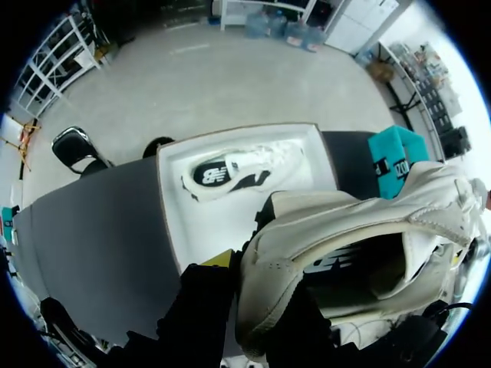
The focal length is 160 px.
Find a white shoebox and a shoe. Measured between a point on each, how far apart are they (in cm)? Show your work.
White shoebox: at (203, 229), depth: about 37.2 cm
Shoe: at (258, 168), depth: about 32.8 cm
Offset in the image plane: about 18.9 cm
Depth offset = 37.2 - 32.8 = 4.4 cm
Straight-line distance = sqrt(offset in the image plane^2 + depth offset^2) = sqrt(18.9^2 + 4.4^2) = 19.4 cm
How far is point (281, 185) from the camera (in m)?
0.413
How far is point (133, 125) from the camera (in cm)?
115.0
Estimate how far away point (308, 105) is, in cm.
140.4
